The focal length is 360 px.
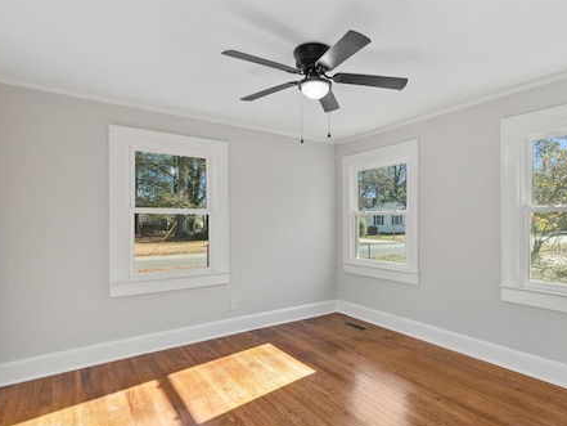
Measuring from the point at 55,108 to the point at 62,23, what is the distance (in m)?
1.36

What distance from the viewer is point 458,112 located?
11.1 ft

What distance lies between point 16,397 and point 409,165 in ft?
13.3

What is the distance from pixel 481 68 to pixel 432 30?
0.79 m

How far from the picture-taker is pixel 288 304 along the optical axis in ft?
15.4

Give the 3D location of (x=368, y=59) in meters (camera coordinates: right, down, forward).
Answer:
(0.63, -1.11, 2.54)

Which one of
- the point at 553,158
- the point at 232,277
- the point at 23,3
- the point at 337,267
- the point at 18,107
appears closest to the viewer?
the point at 23,3

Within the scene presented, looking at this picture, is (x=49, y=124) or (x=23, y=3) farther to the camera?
(x=49, y=124)

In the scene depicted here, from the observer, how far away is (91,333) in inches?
142

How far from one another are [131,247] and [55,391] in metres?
1.30

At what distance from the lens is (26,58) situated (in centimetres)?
287

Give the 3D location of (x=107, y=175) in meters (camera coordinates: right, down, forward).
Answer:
(-1.63, -0.35, 3.68)

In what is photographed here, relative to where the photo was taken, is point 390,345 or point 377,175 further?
point 377,175

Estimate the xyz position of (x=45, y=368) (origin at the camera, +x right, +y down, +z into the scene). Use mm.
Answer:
(-1996, 1337, 3399)

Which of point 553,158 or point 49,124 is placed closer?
point 553,158

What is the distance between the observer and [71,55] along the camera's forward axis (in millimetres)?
2778

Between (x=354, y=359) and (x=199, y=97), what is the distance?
289 centimetres

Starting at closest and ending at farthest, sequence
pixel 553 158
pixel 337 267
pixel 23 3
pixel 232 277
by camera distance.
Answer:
pixel 23 3 → pixel 553 158 → pixel 232 277 → pixel 337 267

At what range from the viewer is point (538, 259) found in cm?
280

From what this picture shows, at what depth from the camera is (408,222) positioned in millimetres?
3960

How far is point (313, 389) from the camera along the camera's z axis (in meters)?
2.82

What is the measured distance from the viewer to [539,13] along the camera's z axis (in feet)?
6.08

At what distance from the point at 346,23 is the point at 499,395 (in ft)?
9.25
